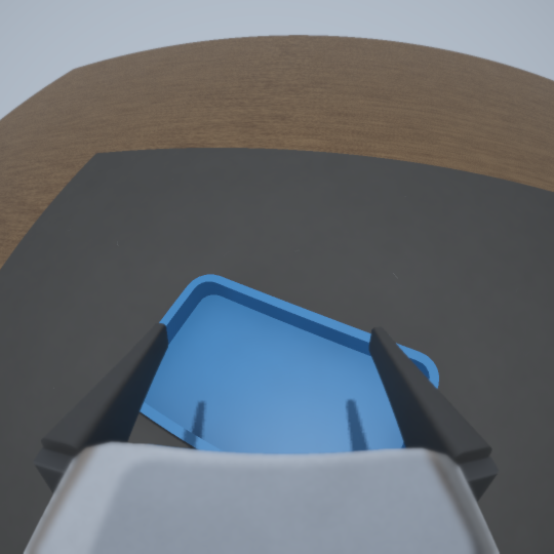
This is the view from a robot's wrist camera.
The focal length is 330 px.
<question>Is the gripper lined up with the spot at (304,365) to within 2 inches? Yes or no?</question>
<answer>No</answer>
<question>If I want the jaws centered on the tray at (269,377) vertically in the wrist view, how far up or down do I go? Use inches.</question>
<answer>To bring the jaws onto the tray at (269,377) vertically in the wrist view, the gripper should travel 3.0 inches down.</answer>
<question>I'm trying to aim at the spot at (278,189) — tell me the sideways and up/down shift. Use inches.</question>
<answer>The lateral and vertical move bringing the gripper in line with the spot at (278,189) is 0.3 inches to the right and 1.5 inches up.</answer>
<question>From fingertips to the spot at (393,327), what's the distance? Use inches.</question>
<answer>Right now, the spot at (393,327) is 6.0 inches from the gripper tips.</answer>
<question>How far is the tray at (269,377) in front of your fingers, counting only the direction they point? Use inches.</question>
<answer>In the gripper's forward direction, the gap from the tips to the tray at (269,377) measures 2.9 inches.</answer>
<question>How much reach is still needed along the approach axis to get level with the spot at (278,189)? Use inches.</question>
<answer>Depth-wise, along the approach, the spot at (278,189) lies in front of the fingers by 10.3 inches.</answer>
